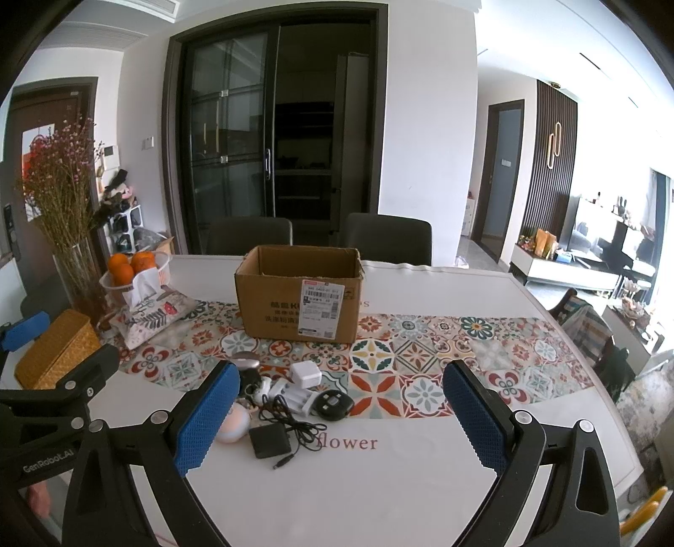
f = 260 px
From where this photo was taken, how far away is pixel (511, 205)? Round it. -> 247 cm
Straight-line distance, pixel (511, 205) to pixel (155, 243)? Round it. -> 359 cm
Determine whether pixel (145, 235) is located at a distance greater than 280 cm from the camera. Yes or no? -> no
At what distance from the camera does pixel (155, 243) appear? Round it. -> 160 cm
